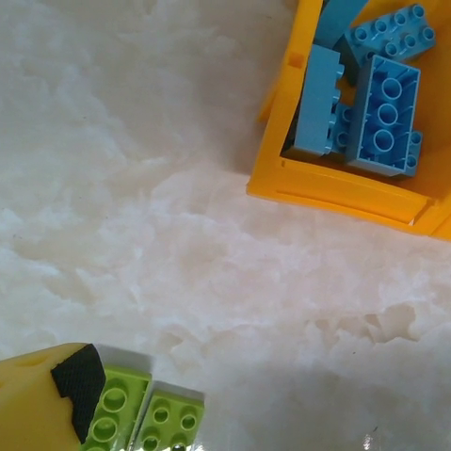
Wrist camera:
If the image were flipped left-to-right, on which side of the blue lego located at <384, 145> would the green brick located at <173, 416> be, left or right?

right

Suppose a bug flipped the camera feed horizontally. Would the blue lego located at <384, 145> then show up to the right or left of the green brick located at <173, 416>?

left

